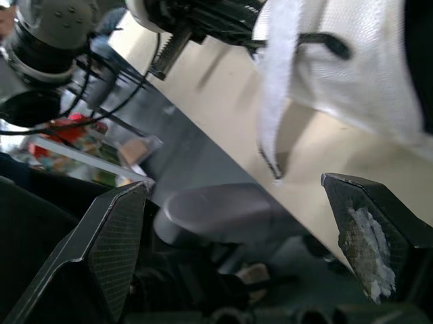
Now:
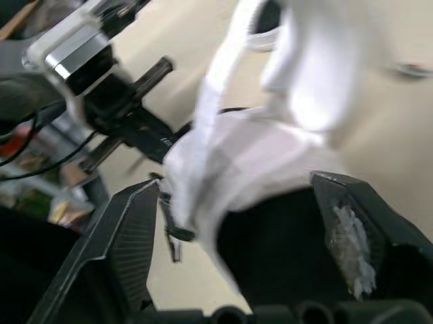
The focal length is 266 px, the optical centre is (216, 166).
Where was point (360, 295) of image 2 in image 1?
on the gripper
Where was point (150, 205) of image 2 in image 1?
on the gripper
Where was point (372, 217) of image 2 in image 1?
on the gripper
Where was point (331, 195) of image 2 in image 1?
on the gripper
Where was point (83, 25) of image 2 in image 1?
out of view
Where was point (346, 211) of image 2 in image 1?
on the gripper
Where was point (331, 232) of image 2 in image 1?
on the gripper
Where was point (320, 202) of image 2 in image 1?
on the gripper
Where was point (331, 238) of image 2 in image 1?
on the gripper
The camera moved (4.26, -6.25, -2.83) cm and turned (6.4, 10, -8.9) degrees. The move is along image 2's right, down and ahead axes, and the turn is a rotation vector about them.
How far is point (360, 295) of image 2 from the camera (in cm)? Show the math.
In image 1: it moves with the camera, so can't triangulate
Depth by eye ≈ 7.0 cm
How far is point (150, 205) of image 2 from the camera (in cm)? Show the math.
In image 1: it moves with the camera, so can't triangulate
Depth by eye ≈ 9.3 cm
